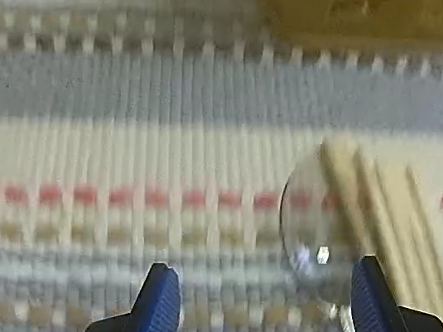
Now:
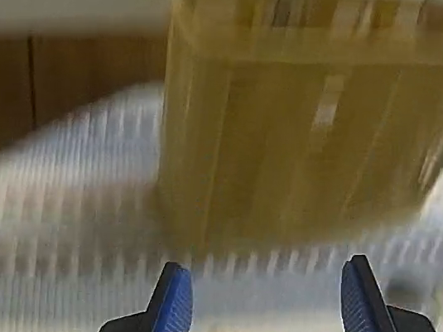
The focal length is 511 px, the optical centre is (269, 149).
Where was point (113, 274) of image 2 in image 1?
[199, 57]
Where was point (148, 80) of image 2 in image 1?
out of view
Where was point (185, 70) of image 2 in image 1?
out of view
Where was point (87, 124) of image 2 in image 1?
out of view
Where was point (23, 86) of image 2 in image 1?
out of view
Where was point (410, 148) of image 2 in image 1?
out of view
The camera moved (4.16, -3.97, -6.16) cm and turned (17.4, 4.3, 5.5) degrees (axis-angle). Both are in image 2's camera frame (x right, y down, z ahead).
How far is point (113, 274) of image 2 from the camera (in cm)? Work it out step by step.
Match in image 1: (199, 57)
Lens distortion: too large to triangulate
Depth by eye ~ 26.9 cm
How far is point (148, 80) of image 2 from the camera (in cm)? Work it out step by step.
Match in image 1: out of view, so can't triangulate
Depth by eye ~ 41.7 cm
